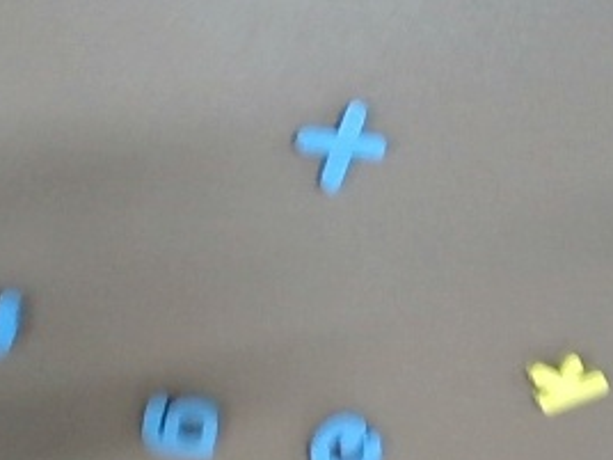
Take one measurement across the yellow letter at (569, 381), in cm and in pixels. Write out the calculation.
Real span ≈ 3.4 cm
Edges: (530, 392), (603, 373)
Span in the image = sqrt((603 - 530)^2 + (392 - 373)^2) = 75 px
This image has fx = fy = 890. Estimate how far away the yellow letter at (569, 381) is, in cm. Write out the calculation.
Distance from the camera = focal length * real span / span in the image = 890 * 3.4 / 75 = 40.3 cm
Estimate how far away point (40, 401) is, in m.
0.375
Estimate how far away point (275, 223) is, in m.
0.373
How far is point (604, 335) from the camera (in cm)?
40.5
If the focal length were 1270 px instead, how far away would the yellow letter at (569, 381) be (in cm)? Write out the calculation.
Distance from the camera = focal length * real span / span in the image = 1270 * 3.4 / 75 = 57.6 cm
